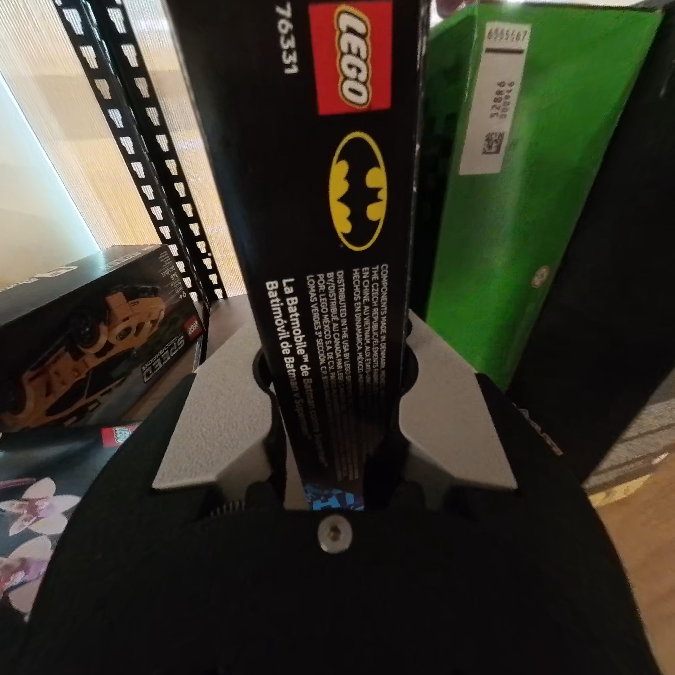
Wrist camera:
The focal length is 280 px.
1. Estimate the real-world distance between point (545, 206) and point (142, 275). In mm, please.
387 millimeters
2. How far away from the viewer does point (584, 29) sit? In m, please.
0.086 meters
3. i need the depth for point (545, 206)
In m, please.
0.119 meters
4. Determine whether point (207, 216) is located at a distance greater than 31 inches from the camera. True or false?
False
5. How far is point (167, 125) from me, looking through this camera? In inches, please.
15.9 inches
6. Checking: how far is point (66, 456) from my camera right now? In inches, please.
7.2 inches
